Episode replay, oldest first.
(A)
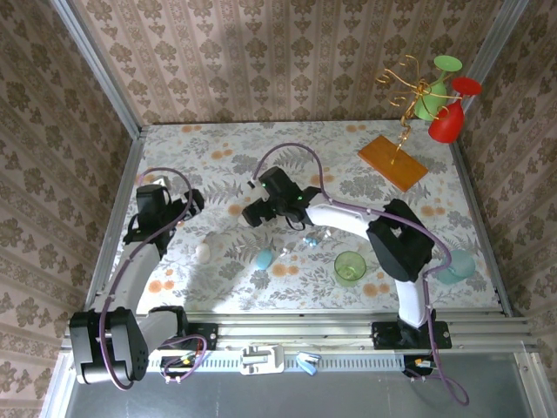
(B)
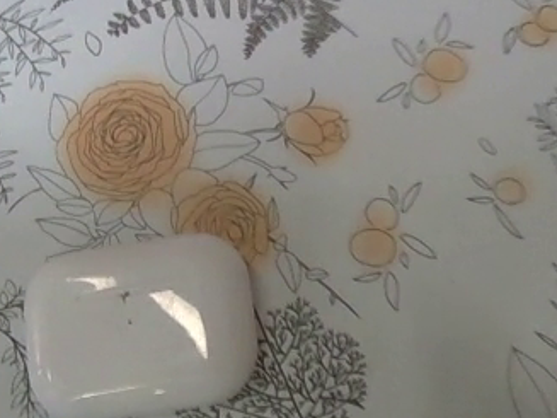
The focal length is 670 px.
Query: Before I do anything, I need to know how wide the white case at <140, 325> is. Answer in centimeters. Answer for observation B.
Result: 6.0 cm
